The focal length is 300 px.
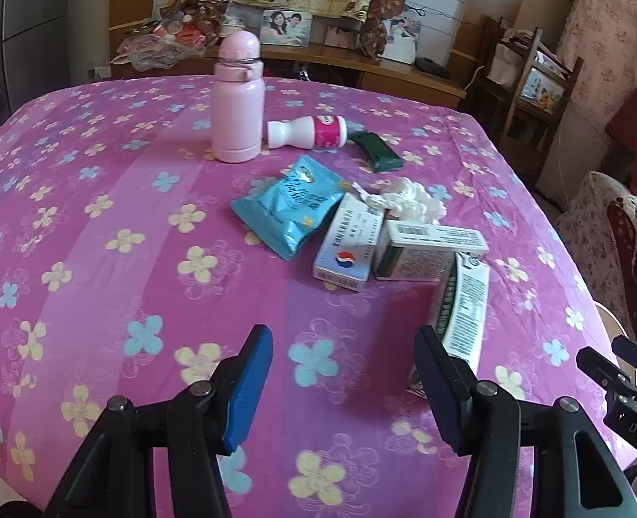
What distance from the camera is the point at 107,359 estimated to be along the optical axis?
0.181 m

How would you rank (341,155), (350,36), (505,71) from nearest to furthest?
1. (341,155)
2. (505,71)
3. (350,36)

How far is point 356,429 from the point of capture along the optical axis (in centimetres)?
18.1

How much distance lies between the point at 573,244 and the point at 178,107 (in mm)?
1257

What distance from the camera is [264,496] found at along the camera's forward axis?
0.466 ft

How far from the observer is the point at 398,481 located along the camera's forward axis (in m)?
0.156

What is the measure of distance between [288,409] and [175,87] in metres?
0.714

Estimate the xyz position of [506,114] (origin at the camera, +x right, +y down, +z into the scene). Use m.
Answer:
(0.899, -0.703, 1.102)

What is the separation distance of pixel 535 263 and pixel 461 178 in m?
0.188

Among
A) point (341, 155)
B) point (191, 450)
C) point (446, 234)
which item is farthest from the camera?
point (341, 155)

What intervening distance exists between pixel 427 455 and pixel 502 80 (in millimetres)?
1668

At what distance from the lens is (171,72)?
1.073 metres

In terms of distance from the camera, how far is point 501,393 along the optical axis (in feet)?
0.217

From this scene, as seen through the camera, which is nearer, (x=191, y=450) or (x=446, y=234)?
(x=191, y=450)

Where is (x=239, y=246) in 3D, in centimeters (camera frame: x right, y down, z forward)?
(-7.5, -1.1, 27.5)

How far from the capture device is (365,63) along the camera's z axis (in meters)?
1.175

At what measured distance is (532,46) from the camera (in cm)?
83.1

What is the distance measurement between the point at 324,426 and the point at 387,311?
0.113 m

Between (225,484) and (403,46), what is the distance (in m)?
1.815

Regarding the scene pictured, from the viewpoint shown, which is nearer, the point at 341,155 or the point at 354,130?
the point at 341,155

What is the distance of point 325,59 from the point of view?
1157mm

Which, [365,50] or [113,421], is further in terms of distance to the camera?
[365,50]

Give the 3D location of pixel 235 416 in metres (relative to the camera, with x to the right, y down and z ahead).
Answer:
(-0.023, 0.043, 0.071)
